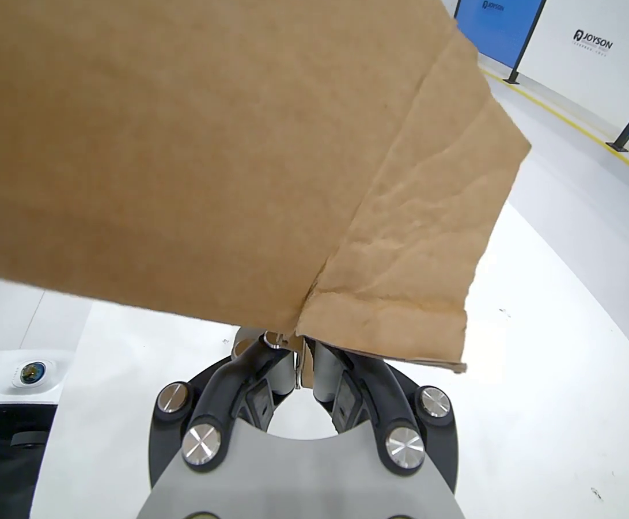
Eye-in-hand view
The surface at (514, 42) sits 2533 mm from the camera.
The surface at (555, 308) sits 312 mm from the camera.
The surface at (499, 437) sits 230 mm from the camera.
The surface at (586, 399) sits 248 mm from the camera.
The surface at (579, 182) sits 1628 mm from the camera.
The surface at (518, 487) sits 206 mm from the camera.
